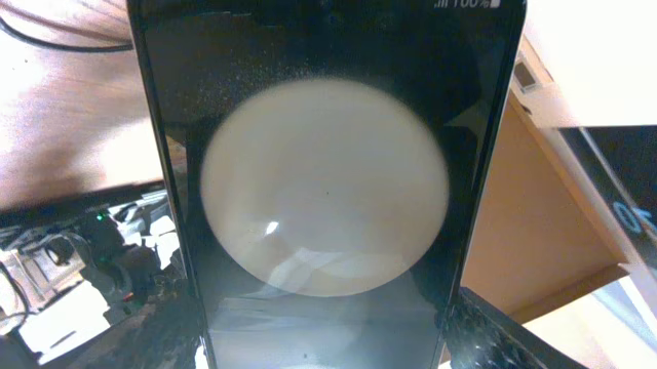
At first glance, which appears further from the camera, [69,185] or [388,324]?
[69,185]

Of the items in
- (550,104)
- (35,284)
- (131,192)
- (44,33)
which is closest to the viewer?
(44,33)

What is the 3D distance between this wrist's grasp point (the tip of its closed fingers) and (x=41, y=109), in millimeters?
317

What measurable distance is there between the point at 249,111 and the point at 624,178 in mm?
934

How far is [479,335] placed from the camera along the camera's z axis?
0.256 feet

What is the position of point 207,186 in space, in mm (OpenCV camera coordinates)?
(-27, 0, 75)

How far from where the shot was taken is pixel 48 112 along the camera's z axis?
0.934ft

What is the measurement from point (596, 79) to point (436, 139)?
64.3 cm

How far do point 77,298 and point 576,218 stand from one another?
1132 millimetres

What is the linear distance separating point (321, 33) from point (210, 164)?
0.118 ft

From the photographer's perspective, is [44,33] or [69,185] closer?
[44,33]

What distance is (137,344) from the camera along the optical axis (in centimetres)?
6.3

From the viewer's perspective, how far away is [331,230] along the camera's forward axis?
0.08 meters

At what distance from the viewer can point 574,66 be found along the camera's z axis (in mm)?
566

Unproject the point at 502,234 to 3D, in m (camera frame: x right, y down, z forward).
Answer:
(0.475, 0.135, 0.910)

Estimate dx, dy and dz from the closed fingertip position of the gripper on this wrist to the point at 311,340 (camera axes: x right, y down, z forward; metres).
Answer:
(-0.004, 0.011, 0.000)

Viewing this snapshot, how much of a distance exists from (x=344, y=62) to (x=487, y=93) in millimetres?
30

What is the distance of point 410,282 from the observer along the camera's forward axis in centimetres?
8.6

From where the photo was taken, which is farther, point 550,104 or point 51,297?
point 550,104

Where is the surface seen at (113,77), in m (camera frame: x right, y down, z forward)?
(-0.192, -0.096, 0.294)

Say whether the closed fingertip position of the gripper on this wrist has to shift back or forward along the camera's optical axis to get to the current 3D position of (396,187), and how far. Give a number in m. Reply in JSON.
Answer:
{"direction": "back", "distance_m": 0.021}

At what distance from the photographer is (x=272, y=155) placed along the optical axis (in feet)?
0.24

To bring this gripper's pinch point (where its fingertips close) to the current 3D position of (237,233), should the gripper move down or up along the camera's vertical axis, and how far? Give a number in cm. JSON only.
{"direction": "up", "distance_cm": 2.2}

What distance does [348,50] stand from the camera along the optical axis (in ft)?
0.22

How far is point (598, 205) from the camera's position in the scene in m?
0.89

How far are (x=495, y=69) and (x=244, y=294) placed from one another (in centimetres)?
7.9

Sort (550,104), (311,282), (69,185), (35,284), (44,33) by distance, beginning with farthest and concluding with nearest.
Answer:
1. (550,104)
2. (35,284)
3. (69,185)
4. (44,33)
5. (311,282)
